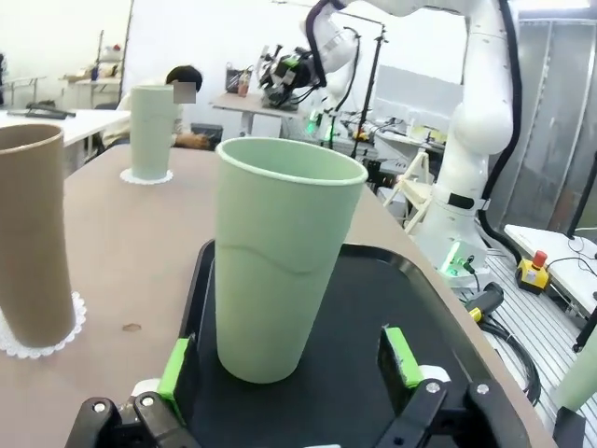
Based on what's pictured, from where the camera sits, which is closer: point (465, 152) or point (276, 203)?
point (276, 203)

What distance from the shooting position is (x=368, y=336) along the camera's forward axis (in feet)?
0.964

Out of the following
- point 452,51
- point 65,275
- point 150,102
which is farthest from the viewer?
point 452,51

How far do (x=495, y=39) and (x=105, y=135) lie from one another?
86.39 inches

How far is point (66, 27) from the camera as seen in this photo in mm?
3461

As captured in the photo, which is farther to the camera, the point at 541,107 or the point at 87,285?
the point at 541,107

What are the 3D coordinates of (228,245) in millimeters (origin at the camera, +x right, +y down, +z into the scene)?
(-37, 10, 180)

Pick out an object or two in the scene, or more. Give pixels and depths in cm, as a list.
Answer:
- coaster (37, 352): 19.5 cm

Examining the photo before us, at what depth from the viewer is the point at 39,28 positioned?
3.302m

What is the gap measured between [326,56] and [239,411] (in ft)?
2.644

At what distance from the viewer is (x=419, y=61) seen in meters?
3.035

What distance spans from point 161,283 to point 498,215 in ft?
12.417

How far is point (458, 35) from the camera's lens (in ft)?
9.332

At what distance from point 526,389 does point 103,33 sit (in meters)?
4.242

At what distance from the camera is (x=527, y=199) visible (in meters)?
2.831

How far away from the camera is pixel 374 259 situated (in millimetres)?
426

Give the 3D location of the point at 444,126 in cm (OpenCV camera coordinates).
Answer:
(97.4, -66.3, 201.9)

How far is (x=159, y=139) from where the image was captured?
51.4 centimetres
